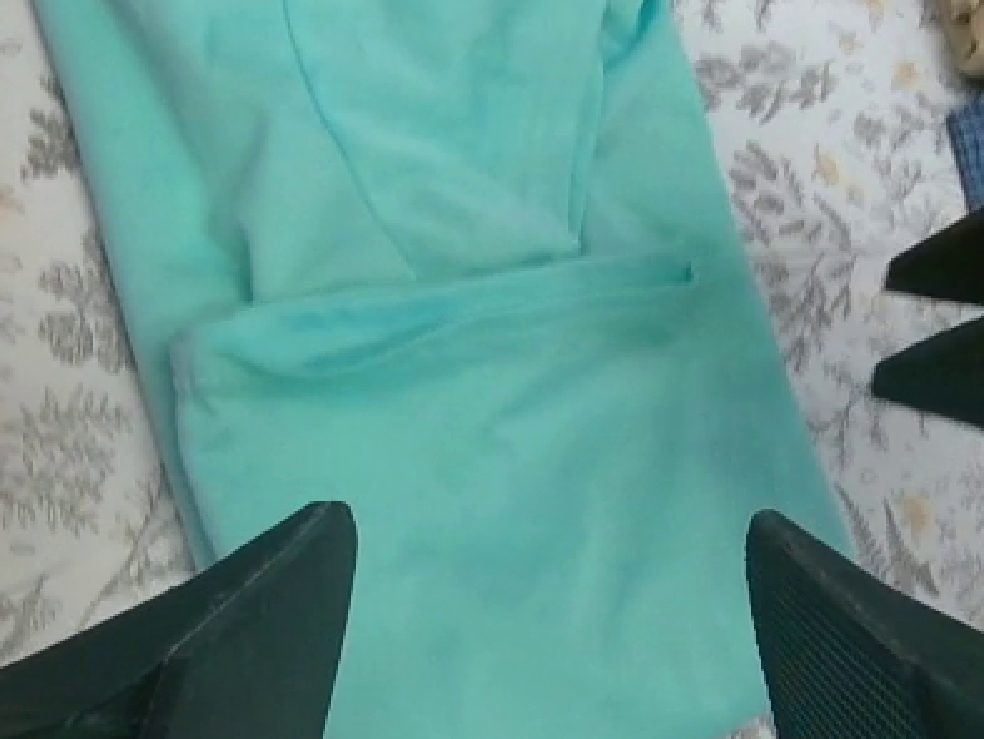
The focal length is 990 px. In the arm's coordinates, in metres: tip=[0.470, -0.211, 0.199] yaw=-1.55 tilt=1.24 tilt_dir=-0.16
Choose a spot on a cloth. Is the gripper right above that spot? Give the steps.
Cloth: pixel (434, 281)
Spot straight below the gripper: (276, 629)
Error right in the picture: about 0.035 m
Error up in the picture: about 0.110 m
Picture right, in the arm's axes = (cos(yaw), sin(yaw)) = (cos(-1.55), sin(-1.55)) = (0.021, -1.000)
Picture up, in the arm's axes = (-sin(yaw), cos(yaw)) = (1.000, 0.021)
Move = error right * picture right + error up * picture up = 0.035 * (0.021, -1.000) + 0.110 * (1.000, 0.021) = (0.111, -0.033) m
Goal = tip + move = (0.470, -0.211) + (0.111, -0.033) = (0.581, -0.244) m
Distance to move = sqrt(0.111^2 + (-0.033)^2) = 0.116 m
Lined up (within 0.02 m)? 0.116 >= 0.02, so no
